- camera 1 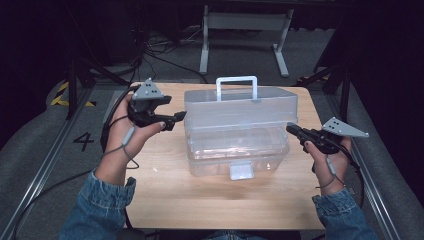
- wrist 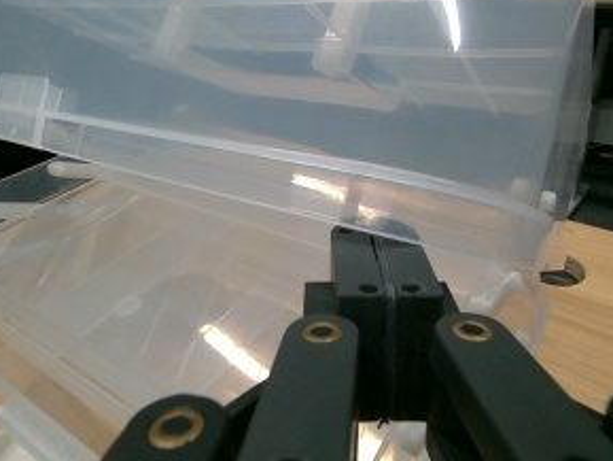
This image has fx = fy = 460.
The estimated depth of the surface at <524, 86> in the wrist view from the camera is 9.8 centimetres.
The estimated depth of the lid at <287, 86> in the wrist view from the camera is 14.1 centimetres.
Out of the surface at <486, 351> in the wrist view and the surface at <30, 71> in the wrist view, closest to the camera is the surface at <486, 351> in the wrist view.
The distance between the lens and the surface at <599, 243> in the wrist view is 40.4 centimetres.
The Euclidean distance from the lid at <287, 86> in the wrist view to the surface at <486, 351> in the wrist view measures 10.1 centimetres.
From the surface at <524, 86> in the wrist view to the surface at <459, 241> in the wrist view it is 3.7 centimetres.
